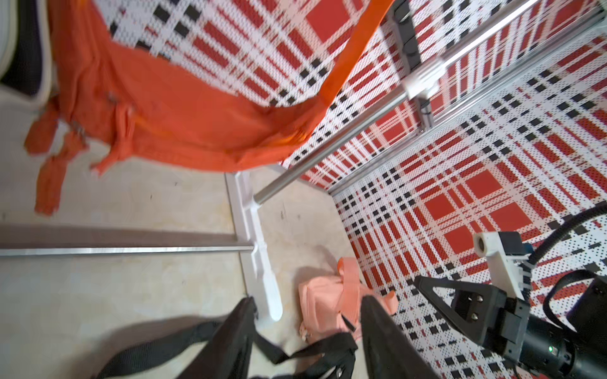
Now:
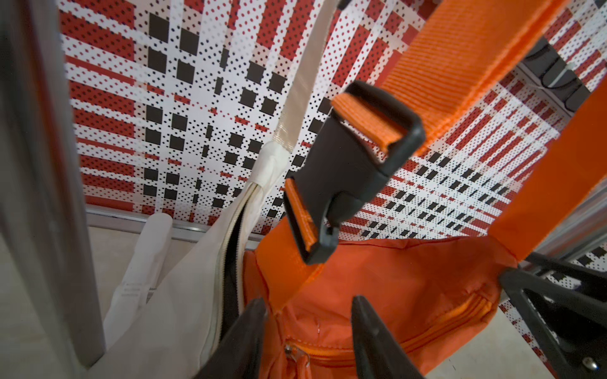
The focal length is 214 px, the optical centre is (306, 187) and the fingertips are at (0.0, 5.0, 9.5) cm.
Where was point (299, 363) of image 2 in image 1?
[118, 105]
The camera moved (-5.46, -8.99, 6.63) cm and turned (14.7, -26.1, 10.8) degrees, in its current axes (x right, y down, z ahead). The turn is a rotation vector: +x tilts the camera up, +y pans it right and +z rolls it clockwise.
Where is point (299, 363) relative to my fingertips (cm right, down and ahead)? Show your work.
In image 1: (118, 105)
Lens distortion: small, but non-square pixels can throw off triangulation
Estimated depth ~ 14.2 cm
Right of the camera ~ -0.5 cm
Down from the camera ~ 11.0 cm
From the fingertips = (right, down, depth) - fingertips = (-0.5, 11.0, 14.2) - (0.0, 5.0, 9.5) = (-0.5, 6.0, 4.7) cm
Is that point where the fingertips would close? no
